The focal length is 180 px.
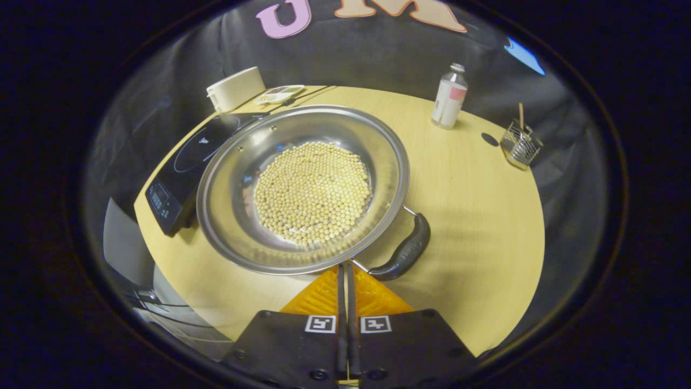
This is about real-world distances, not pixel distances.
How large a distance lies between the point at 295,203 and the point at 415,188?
177 millimetres

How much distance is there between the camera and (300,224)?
0.22 meters

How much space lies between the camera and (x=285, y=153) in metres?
0.27

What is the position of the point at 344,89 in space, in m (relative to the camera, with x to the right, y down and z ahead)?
(-0.008, -0.415, 0.473)

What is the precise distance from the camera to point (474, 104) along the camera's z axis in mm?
347

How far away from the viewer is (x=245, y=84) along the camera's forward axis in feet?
1.41

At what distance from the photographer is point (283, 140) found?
270mm

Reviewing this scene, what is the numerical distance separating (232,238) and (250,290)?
0.286 feet

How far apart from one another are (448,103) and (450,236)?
1.009 feet

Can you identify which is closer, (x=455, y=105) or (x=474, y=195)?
(x=474, y=195)

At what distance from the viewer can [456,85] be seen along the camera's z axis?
0.730 ft

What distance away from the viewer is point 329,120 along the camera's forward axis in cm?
24.8

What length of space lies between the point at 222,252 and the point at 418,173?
299 mm

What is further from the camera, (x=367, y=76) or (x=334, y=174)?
(x=367, y=76)

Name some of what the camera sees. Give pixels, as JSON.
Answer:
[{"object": "dark pot handle", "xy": [404, 251]}]

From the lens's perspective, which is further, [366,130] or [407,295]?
[366,130]

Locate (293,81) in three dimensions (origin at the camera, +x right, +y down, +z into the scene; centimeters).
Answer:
(-20.8, -52.3, 50.9)

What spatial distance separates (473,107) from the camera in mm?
358
